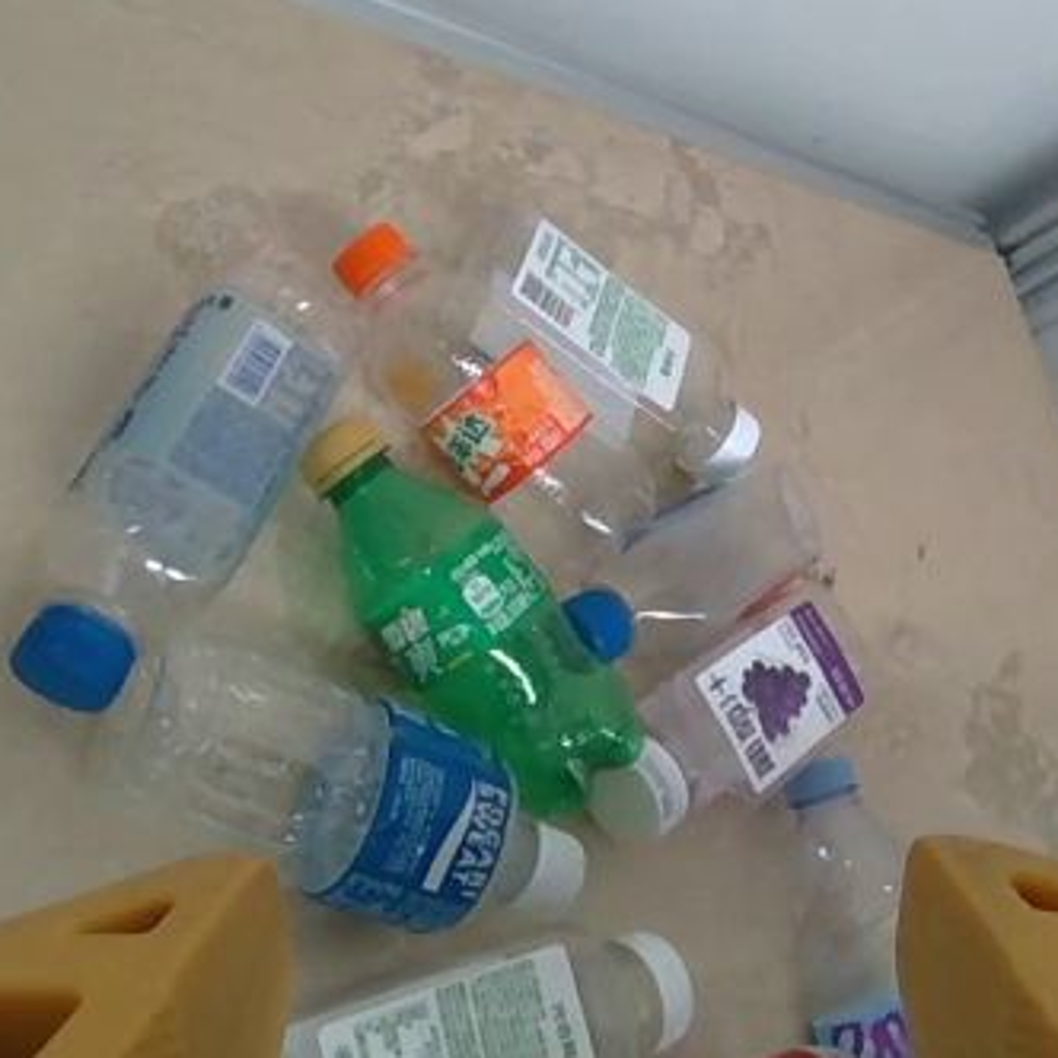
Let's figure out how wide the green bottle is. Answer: Looks like 5.9 cm.
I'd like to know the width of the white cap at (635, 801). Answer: Something like 3.8 cm.
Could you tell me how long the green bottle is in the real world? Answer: I'd guess 15.4 cm.
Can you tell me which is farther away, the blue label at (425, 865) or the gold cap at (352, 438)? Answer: The gold cap is farther.
